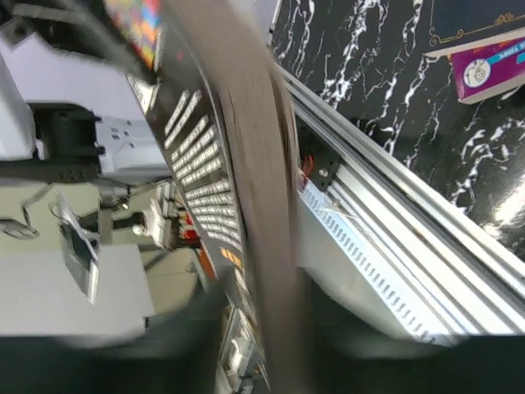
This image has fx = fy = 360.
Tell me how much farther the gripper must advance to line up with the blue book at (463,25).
23.9 centimeters
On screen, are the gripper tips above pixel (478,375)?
Yes
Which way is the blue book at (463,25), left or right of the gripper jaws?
Right
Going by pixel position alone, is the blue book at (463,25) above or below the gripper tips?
Above
